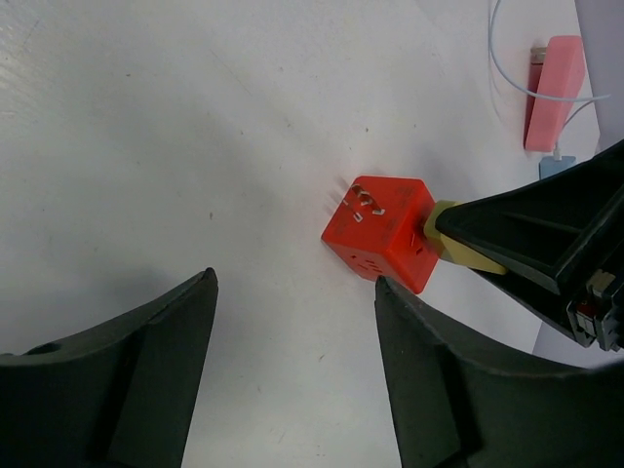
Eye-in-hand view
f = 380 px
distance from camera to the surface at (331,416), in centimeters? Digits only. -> 31.9
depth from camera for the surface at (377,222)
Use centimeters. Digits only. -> 24.7
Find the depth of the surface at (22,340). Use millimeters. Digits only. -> 165
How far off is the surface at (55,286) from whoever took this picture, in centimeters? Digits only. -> 17.0
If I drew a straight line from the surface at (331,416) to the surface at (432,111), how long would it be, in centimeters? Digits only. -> 28.2
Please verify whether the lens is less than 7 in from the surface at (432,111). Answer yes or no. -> no
